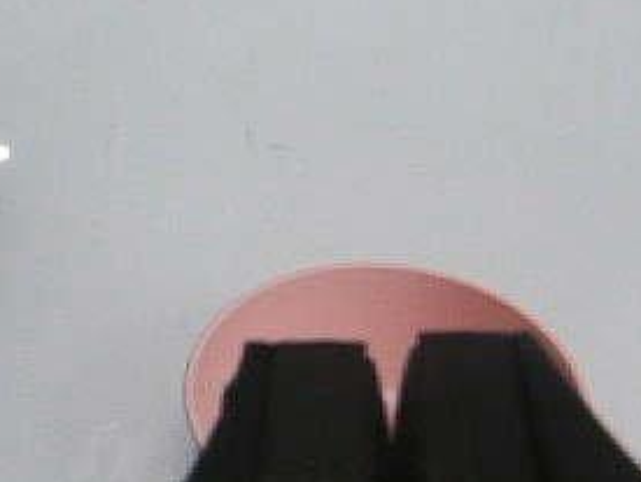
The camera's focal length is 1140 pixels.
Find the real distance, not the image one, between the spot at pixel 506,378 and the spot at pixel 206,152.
52.9 centimeters
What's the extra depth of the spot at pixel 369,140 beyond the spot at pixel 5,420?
19.4 centimeters
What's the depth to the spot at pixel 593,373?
49.5 centimeters
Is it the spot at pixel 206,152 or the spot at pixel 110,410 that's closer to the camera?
the spot at pixel 110,410
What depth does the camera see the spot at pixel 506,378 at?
10.3 centimeters
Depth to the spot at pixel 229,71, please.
70.4 centimeters
